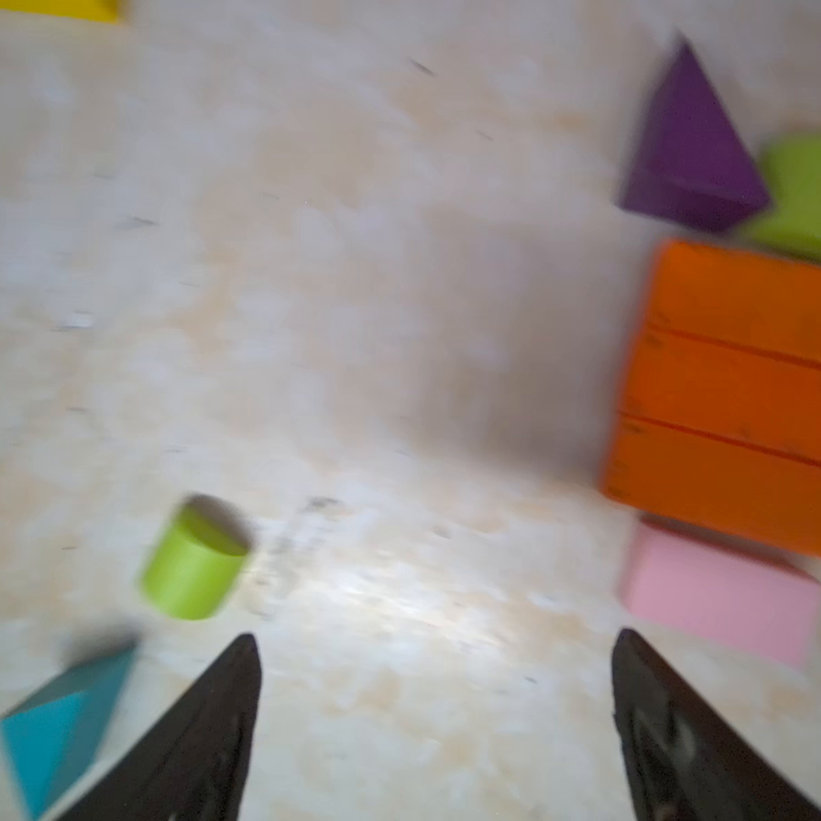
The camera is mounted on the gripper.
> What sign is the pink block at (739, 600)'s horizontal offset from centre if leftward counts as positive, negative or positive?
Negative.
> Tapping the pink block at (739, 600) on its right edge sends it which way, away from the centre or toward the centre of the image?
Toward the centre.
